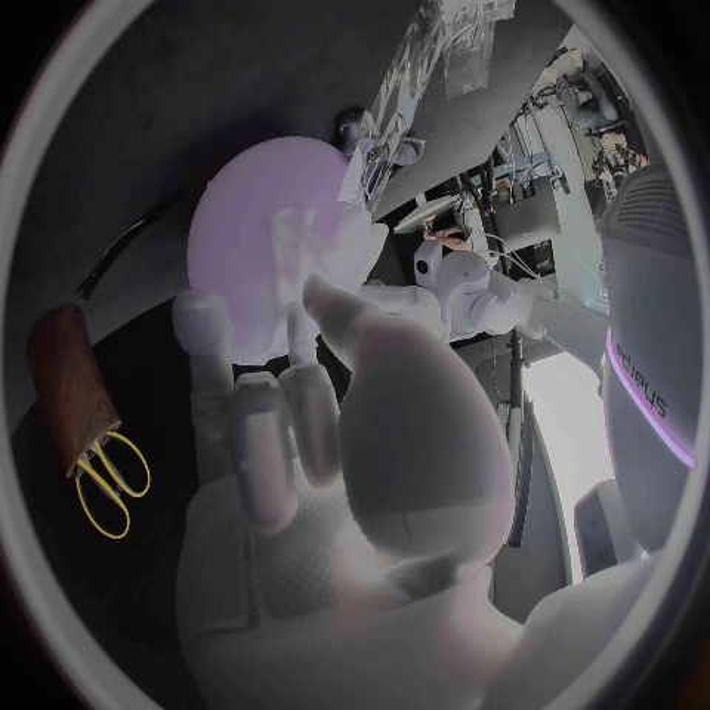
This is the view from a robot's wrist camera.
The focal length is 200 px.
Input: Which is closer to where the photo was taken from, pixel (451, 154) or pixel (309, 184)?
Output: pixel (309, 184)
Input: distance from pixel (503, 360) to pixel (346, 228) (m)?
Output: 2.735
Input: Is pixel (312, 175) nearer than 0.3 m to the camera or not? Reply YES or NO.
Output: YES
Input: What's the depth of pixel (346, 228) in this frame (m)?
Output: 0.132
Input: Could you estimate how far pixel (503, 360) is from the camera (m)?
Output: 2.061
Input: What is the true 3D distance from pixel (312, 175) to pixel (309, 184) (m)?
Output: 0.006
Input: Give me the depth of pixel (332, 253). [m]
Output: 0.134
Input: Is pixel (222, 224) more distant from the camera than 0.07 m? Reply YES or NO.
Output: YES
